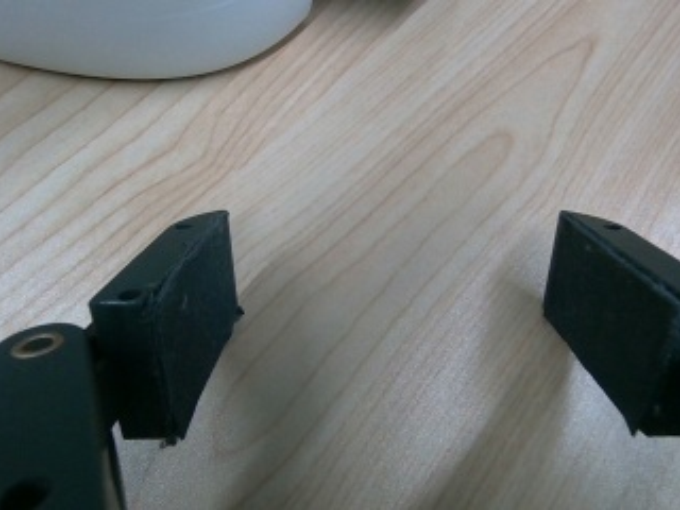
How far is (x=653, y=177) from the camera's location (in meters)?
0.12

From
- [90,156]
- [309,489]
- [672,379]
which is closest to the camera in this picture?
[672,379]

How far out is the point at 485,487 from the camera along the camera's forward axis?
0.289 ft

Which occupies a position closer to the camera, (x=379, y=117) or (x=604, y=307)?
(x=604, y=307)

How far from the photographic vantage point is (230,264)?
93mm

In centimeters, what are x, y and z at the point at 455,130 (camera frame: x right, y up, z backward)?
(3.2, 3.4, -12.5)

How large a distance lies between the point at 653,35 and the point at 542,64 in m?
0.04

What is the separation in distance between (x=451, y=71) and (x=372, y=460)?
10.8cm

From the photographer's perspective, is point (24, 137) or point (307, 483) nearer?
point (307, 483)

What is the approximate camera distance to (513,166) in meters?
0.12

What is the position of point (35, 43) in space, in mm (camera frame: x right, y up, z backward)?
(-82, 57, -127)

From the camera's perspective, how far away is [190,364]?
0.245 ft

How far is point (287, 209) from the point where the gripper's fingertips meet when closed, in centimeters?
3.1

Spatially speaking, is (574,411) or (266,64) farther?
(266,64)

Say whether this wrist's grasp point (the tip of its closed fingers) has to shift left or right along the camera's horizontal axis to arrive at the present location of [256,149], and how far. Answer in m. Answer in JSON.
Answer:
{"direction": "left", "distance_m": 0.037}

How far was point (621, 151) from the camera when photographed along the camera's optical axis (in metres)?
0.12

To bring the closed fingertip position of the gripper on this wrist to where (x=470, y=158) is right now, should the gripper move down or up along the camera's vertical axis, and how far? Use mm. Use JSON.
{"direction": "up", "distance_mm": 28}

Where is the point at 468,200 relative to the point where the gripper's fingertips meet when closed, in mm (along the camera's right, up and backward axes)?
(18, 16, -5)

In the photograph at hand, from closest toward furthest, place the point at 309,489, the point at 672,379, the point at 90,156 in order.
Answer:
the point at 672,379 < the point at 309,489 < the point at 90,156

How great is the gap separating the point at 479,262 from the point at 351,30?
84mm

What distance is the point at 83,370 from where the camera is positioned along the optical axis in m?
0.06

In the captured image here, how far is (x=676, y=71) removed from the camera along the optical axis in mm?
133

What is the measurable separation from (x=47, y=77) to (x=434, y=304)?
128 millimetres

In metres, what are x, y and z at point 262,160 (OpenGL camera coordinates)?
(-0.020, 0.025, -0.123)

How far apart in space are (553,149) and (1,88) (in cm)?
15.7

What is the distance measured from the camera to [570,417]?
93mm

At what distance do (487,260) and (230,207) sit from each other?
0.06 metres
